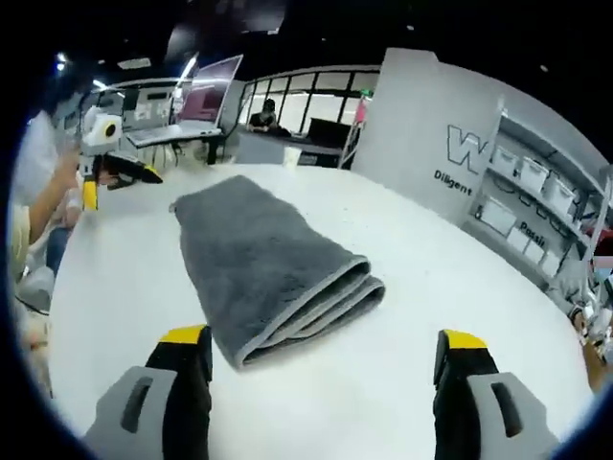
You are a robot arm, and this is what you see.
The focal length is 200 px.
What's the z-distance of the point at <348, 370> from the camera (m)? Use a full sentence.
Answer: The estimated depth of the point at <348, 370> from the camera is 0.162 metres.
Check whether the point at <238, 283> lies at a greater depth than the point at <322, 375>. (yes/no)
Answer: yes
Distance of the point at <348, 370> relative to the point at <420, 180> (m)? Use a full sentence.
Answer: The segment joining the point at <420, 180> and the point at <348, 370> has a length of 2.604 metres.
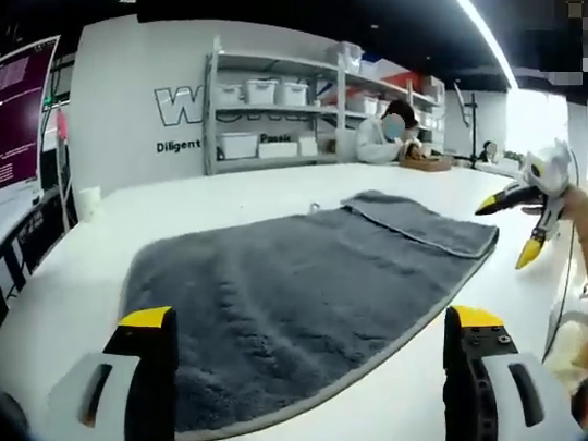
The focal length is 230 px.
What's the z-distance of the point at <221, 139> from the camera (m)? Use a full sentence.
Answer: The estimated depth of the point at <221, 139> from the camera is 2.250 metres.
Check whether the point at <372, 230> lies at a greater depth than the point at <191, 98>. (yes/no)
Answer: no
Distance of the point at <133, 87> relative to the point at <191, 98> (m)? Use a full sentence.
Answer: The segment joining the point at <191, 98> and the point at <133, 87> has a length of 0.747 metres.
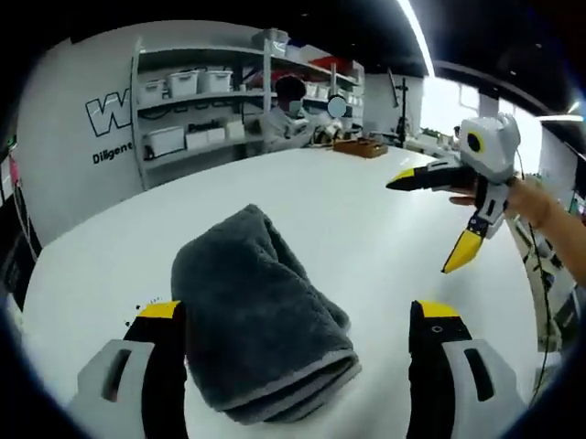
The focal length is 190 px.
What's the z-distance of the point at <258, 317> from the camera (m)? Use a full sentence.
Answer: The estimated depth of the point at <258, 317> from the camera is 0.114 metres.
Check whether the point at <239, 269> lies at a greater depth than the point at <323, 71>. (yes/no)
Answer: no
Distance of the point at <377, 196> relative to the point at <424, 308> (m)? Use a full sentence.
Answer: The segment joining the point at <424, 308> and the point at <377, 196> has a length of 0.478 metres.
